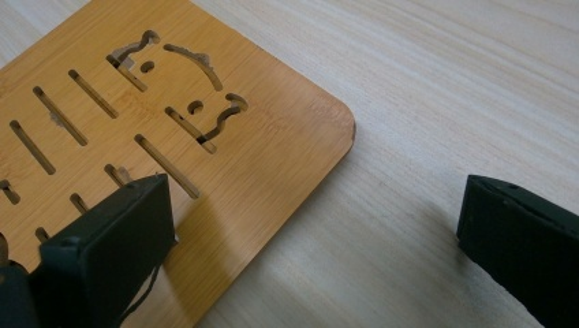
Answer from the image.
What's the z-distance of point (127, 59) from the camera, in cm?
Point (127, 59) sits about 12.9 cm away.

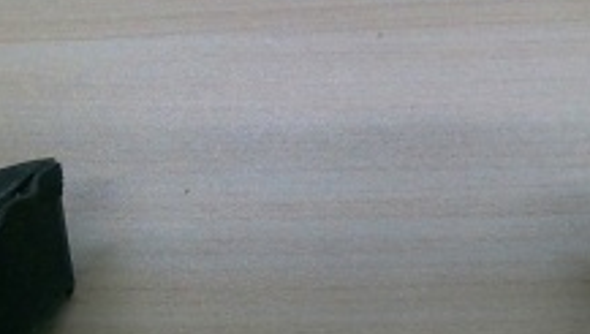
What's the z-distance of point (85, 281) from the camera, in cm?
Point (85, 281) sits about 9.7 cm away.

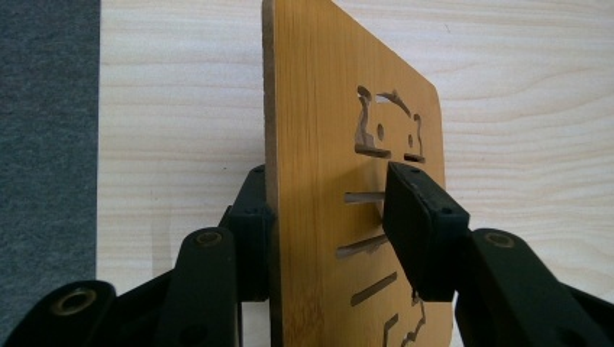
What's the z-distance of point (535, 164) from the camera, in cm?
Point (535, 164) sits about 19.3 cm away.

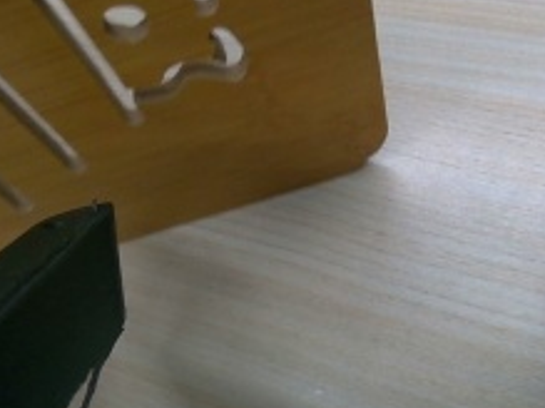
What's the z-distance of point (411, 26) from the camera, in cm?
Point (411, 26) sits about 13.9 cm away.

